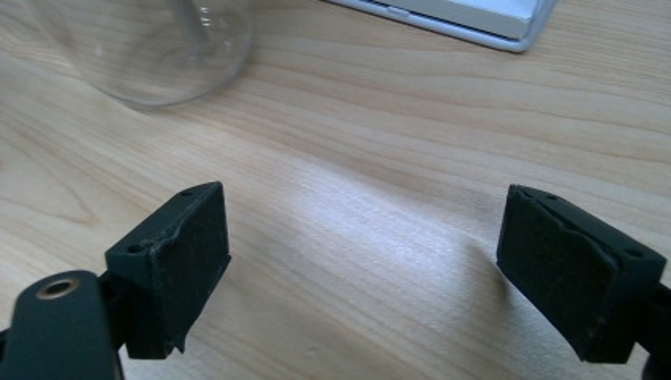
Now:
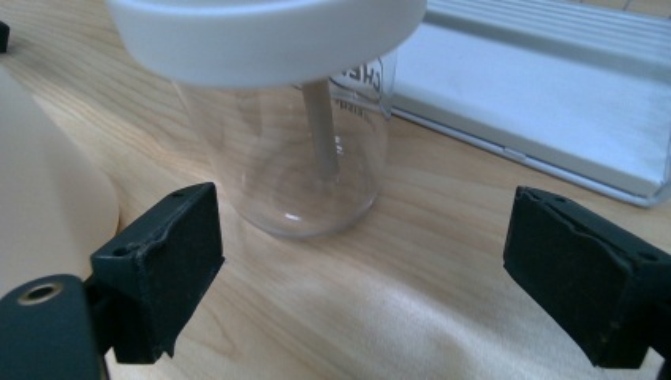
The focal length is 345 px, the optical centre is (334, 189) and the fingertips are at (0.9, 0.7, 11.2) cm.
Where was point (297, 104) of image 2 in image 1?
out of view
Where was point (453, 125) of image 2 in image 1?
out of view
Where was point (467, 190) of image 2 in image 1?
[349, 52]
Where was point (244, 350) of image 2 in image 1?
[102, 217]
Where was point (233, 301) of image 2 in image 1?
[93, 175]
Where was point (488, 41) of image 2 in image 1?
out of view
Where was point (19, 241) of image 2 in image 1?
out of view
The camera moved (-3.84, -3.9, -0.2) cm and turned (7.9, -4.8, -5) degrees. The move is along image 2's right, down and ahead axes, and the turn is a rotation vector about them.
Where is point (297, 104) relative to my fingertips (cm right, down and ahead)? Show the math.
In image 1: out of view, so can't triangulate
Depth by eye ≈ 12.3 cm
Right of the camera = (x - centre x) * depth / focal length = (297 - 334) * 12.3 / 345 = -1.3 cm
Down from the camera = (y - centre y) * depth / focal length = (104 - 189) * 12.3 / 345 = -3.0 cm
Offset = (right, down, depth) - fingertips = (-1.3, -3.0, 12.3) - (0.9, 0.7, 11.2) = (-2.2, -3.7, 1.1) cm
Would closing now pinch that exact spot? no
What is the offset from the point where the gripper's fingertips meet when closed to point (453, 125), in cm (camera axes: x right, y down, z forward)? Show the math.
In image 1: out of view, so can't triangulate
Depth by eye ≈ 17.6 cm
Right of the camera = (x - centre x) * depth / focal length = (453 - 334) * 17.6 / 345 = 6.1 cm
Down from the camera = (y - centre y) * depth / focal length = (125 - 189) * 17.6 / 345 = -3.3 cm
Offset = (right, down, depth) - fingertips = (6.1, -3.3, 17.6) - (0.9, 0.7, 11.2) = (5.2, -4.0, 6.4) cm
Would closing now pinch that exact spot? no
